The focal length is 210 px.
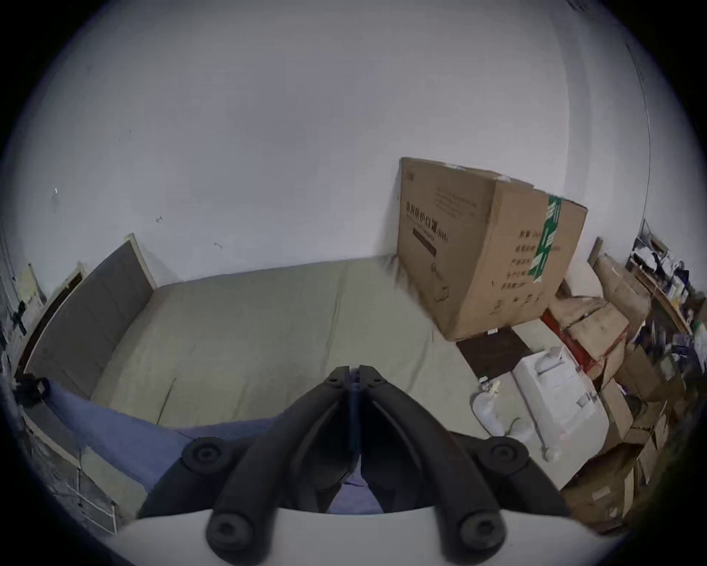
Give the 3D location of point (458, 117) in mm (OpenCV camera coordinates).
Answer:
(501, -788, 702)

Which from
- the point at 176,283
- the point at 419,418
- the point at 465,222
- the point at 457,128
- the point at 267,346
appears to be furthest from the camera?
the point at 176,283

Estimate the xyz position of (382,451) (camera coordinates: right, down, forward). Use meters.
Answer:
(0.012, 0.068, 0.067)

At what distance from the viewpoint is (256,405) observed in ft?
1.47

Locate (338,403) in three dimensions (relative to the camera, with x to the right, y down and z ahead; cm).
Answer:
(-0.6, 4.9, 7.7)

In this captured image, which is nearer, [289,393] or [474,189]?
[474,189]

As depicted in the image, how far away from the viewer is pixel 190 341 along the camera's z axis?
0.61 metres

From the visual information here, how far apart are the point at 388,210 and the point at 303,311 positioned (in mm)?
616

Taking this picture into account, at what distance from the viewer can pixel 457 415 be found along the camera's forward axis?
416 mm

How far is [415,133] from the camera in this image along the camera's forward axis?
0.76m

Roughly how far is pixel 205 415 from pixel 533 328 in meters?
1.15

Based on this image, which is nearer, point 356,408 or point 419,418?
point 419,418

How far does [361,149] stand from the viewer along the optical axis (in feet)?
2.57

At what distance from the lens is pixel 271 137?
2.270ft

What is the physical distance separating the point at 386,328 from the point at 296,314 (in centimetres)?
32.2

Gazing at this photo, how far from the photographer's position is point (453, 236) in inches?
21.58

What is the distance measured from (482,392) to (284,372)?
1.824 ft

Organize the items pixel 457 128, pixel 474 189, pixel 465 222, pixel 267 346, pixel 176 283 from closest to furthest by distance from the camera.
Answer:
pixel 474 189 < pixel 465 222 < pixel 267 346 < pixel 457 128 < pixel 176 283

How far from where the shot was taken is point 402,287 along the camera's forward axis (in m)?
0.86

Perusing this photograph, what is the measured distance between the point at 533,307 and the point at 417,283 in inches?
19.42

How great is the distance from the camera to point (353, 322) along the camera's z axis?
70.3cm

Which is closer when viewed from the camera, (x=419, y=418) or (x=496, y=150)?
(x=419, y=418)

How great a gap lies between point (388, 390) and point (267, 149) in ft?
3.15
